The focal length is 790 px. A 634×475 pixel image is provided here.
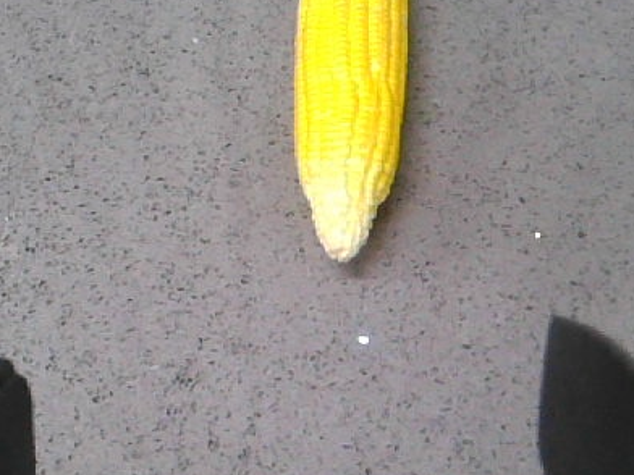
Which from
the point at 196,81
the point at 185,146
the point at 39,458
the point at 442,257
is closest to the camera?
the point at 39,458

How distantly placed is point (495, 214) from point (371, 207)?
0.204ft

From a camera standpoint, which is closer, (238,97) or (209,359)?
(209,359)

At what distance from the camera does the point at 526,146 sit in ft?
1.17

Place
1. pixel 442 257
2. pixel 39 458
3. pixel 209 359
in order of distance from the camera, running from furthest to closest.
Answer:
pixel 442 257 → pixel 209 359 → pixel 39 458

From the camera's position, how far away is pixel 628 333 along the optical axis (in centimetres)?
30.5

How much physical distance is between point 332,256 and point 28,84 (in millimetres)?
181

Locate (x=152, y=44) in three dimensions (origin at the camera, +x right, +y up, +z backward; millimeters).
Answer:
(-82, 97, -392)

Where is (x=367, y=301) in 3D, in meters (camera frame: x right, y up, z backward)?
(0.020, -0.024, -0.310)

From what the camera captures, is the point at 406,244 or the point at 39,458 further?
the point at 406,244

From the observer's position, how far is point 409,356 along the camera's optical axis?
297 millimetres

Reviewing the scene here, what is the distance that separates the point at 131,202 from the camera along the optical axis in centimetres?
33.4

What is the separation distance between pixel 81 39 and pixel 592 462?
0.35 meters

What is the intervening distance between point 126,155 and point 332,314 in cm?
12.0

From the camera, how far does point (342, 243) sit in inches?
11.63

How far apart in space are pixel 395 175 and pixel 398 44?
2.22 inches

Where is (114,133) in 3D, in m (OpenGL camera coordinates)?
(-0.093, 0.048, -0.357)

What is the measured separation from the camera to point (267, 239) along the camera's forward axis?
0.33m

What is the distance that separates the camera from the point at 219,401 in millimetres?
285

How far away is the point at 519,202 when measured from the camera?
1.112 feet

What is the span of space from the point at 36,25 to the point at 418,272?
0.23 meters

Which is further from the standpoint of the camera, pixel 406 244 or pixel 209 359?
pixel 406 244

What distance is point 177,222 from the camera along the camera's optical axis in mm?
330
